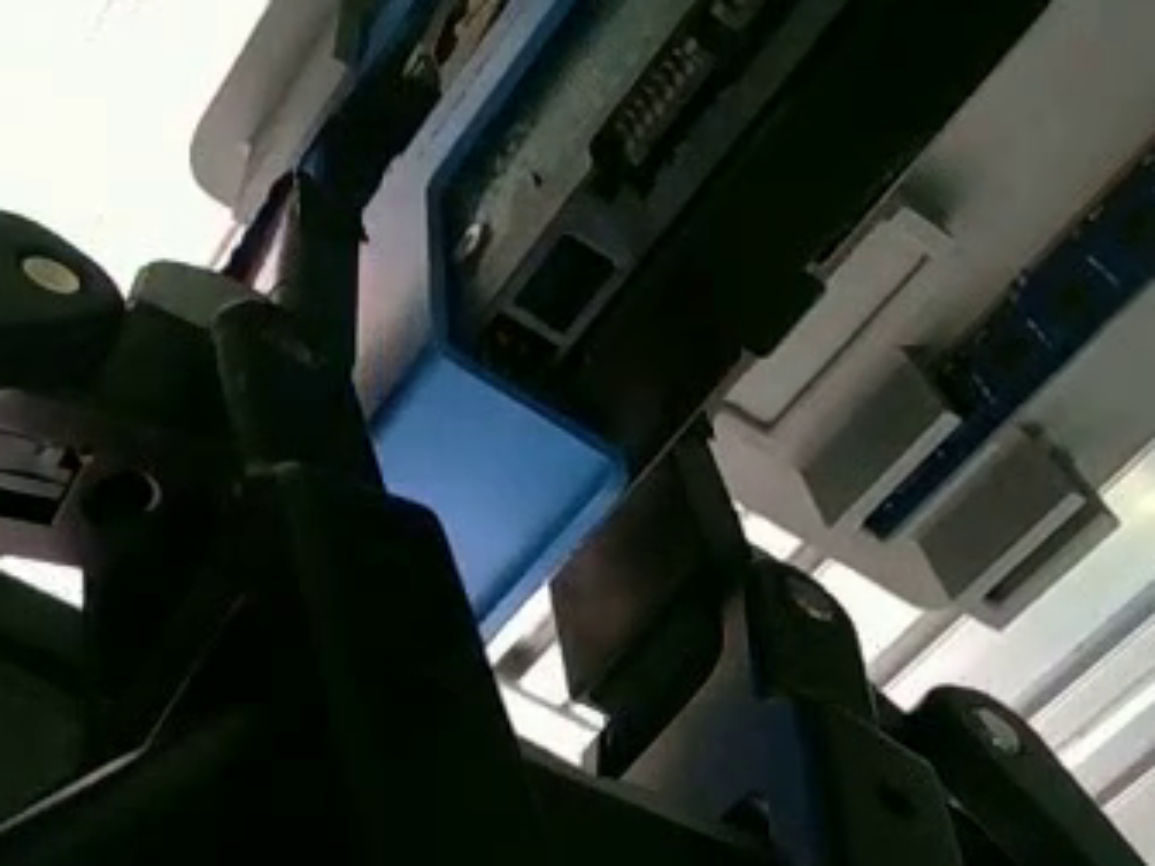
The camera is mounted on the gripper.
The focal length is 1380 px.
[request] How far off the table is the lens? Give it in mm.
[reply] It's 264 millimeters up.
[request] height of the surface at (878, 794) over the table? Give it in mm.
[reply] It's 197 millimeters up.
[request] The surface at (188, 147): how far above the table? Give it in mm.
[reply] Its height is 0 millimeters.
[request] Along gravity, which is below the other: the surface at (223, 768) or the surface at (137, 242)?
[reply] It's the surface at (137, 242).
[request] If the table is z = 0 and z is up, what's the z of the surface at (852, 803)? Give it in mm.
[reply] It's 199 millimeters up.
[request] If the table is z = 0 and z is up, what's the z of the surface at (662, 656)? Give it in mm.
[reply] Its height is 168 millimeters.
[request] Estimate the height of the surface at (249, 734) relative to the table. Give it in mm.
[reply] Its height is 202 millimeters.
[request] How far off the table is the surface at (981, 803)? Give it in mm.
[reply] It's 185 millimeters up.
